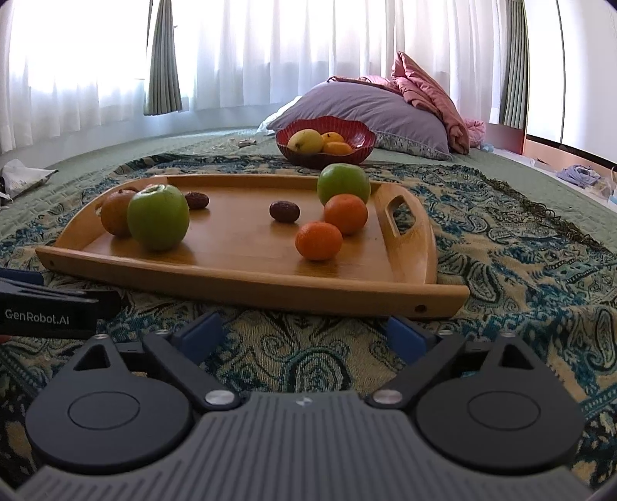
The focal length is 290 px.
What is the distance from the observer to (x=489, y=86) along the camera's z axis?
4.230 ft

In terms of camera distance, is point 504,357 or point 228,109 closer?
point 504,357

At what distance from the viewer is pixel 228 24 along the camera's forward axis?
133.0cm

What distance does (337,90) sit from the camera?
0.981 metres

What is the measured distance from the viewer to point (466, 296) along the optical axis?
0.157 m

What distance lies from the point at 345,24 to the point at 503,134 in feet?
3.835

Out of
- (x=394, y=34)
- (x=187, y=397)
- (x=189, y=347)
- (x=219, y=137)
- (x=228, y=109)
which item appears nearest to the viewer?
(x=187, y=397)

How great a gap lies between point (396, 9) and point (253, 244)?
5.719 feet

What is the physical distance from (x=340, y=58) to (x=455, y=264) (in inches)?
62.61

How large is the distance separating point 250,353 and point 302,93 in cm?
167.1

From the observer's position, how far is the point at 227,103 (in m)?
1.592

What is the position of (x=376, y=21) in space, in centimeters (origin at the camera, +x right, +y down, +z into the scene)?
(40.0, -127.8, 123.1)

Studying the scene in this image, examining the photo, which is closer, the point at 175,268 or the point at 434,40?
the point at 175,268

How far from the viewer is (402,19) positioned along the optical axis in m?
1.200

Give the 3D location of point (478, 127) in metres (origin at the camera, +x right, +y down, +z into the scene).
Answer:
(0.856, -0.588, 1.157)

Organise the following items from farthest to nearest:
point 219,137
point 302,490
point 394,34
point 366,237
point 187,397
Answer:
point 394,34 > point 219,137 > point 366,237 > point 187,397 > point 302,490

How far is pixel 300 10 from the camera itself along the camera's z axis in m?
1.259

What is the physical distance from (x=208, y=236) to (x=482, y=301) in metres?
0.242

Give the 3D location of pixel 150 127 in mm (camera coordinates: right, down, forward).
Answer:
(-1031, -785, 1589)

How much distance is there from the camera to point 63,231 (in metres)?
0.218

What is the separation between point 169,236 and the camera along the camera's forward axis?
21.8 cm

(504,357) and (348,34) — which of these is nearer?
(504,357)

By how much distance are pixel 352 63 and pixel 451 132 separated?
85.6cm
